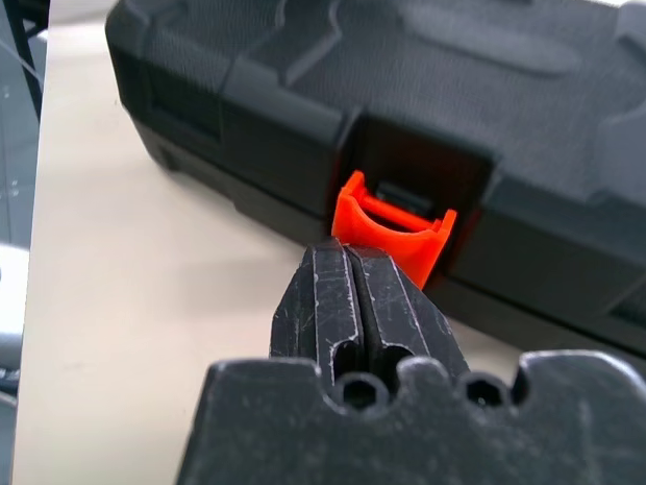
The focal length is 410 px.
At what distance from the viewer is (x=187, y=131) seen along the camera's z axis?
0.14 meters

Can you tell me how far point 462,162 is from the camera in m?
0.10

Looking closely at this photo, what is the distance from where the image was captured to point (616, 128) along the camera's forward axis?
0.11m

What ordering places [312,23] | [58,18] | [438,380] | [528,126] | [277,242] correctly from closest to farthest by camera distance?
[438,380] < [528,126] < [312,23] < [277,242] < [58,18]

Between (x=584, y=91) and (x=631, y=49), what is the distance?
39 millimetres

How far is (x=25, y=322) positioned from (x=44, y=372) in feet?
0.06

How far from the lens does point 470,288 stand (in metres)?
0.12

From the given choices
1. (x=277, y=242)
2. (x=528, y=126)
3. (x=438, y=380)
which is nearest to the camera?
(x=438, y=380)

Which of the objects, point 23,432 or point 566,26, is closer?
point 23,432

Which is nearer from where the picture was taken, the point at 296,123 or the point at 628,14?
the point at 296,123

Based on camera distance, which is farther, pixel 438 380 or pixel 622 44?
pixel 622 44

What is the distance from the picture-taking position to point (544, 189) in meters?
0.10

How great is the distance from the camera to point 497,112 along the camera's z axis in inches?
4.32

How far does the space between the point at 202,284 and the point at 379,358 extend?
100 mm

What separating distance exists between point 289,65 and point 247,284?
0.245 ft

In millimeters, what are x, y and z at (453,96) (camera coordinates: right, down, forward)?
(36, -40, 113)

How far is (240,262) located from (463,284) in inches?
3.11

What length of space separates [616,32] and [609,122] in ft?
0.20

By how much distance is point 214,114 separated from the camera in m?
0.12

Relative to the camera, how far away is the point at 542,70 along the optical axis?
12.6 centimetres

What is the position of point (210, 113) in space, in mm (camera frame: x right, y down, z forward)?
(-34, -39, 123)

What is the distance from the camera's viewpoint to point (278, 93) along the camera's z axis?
0.366 feet

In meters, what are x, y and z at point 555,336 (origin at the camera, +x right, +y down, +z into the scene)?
(0.065, 0.026, 0.114)
